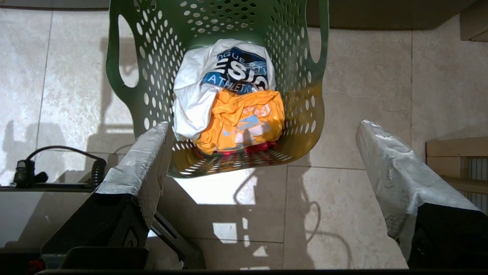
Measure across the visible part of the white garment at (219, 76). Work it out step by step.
True span ≈ 23.6 cm
Edge pixels: (172, 106), (265, 48)
Apparent span = √((265 − 172)² + (106 − 48)²) = 110 px
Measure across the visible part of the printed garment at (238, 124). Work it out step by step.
True span ≈ 12.1 cm
Edge pixels: (233, 92), (242, 148)
Apparent span = √((242 − 233)² + (148 − 92)²) = 57 px
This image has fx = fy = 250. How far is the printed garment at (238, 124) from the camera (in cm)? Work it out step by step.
Distance from the camera = focal length × true span / apparent span = 250 × 12.1 / 57 = 53.1 cm
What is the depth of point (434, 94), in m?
0.664
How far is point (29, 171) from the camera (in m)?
0.437
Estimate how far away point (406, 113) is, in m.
0.661
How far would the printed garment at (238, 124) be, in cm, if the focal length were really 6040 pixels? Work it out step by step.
Distance from the camera = focal length × true span / apparent span = 6040 × 12.1 / 57 = 1282.2 cm
